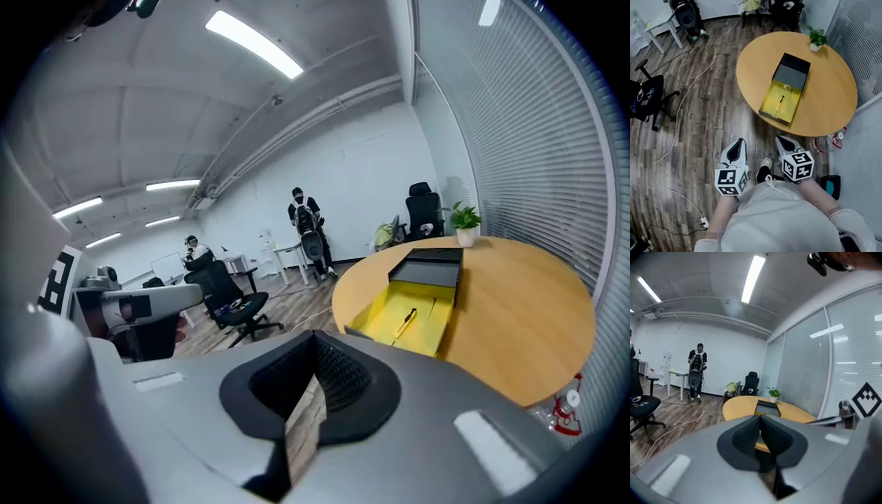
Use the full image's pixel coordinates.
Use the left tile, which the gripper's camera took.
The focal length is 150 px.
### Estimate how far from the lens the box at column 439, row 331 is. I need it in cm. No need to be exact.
25 cm

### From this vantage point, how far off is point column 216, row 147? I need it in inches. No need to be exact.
109 in

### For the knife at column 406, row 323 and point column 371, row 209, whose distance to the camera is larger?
point column 371, row 209

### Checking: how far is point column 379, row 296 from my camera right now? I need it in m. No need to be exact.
0.40 m

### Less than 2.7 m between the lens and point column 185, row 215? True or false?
false

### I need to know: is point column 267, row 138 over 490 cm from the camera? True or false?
false

